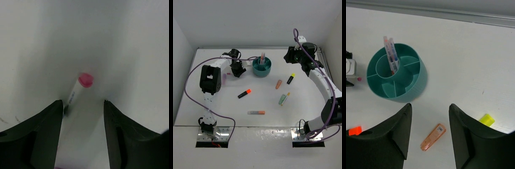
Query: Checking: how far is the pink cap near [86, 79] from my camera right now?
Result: About 13.9cm
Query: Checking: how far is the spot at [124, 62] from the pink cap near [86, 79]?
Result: About 3.5cm
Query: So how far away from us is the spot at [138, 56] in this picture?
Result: About 12.6cm
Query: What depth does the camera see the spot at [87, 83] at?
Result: About 14.1cm
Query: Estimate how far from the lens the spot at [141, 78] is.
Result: About 13.5cm
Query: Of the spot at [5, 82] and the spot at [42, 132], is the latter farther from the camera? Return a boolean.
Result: False
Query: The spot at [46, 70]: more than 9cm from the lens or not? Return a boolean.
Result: True
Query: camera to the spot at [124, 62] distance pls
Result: About 12.9cm
